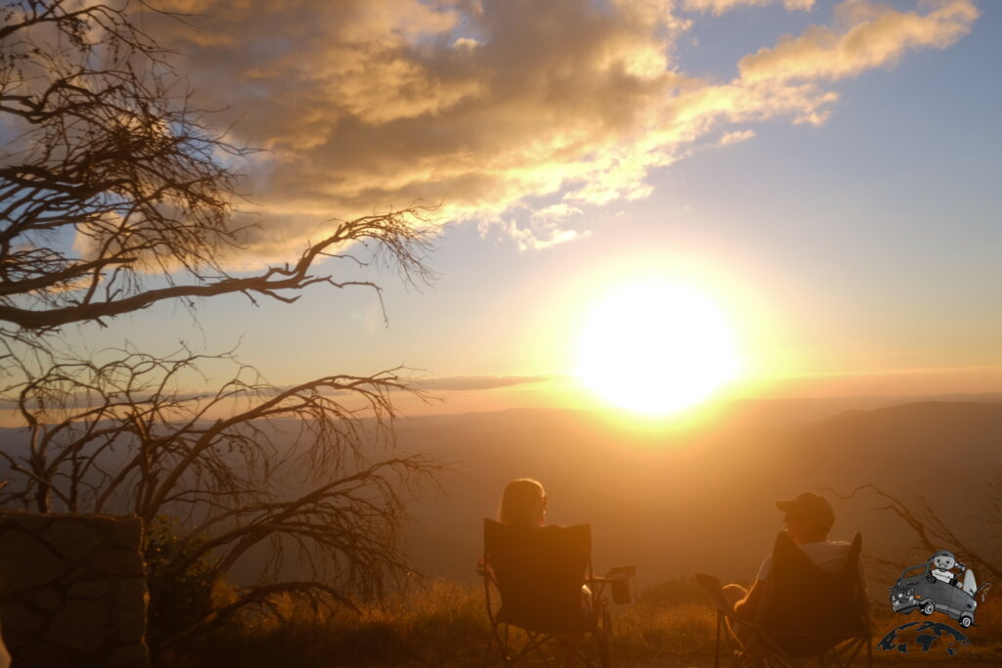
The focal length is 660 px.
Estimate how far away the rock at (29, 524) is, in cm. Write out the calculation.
Edge pixels: (5, 520), (49, 525)
Real size ≈ 21.5 cm
Size in pixels = √((49 - 5)² + (525 - 520)²) = 44 px
Depth = focal length × real size / size in pixels = 660 × 21.5 / 44 = 322.5 cm
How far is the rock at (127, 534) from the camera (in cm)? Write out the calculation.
Edge pixels: (132, 515), (132, 548)
Real size ≈ 17.4 cm
Size in pixels = 548 - 515 = 33 px
Depth = focal length × real size / size in pixels = 660 × 17.4 / 33 = 348.0 cm
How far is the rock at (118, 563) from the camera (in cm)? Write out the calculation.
Edge pixels: (92, 564), (144, 564)
Real size ≈ 26.3 cm
Size in pixels = 144 - 92 = 52 px
Depth = focal length × real size / size in pixels = 660 × 26.3 / 52 = 333.8 cm
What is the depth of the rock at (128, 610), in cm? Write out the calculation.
Edge pixels: (132, 578), (129, 642)
Real size ≈ 32.7 cm
Size in pixels = √((132 - 129)² + (642 - 578)²) = 64 px
Depth = focal length × real size / size in pixels = 660 × 32.7 / 64 = 337.2 cm
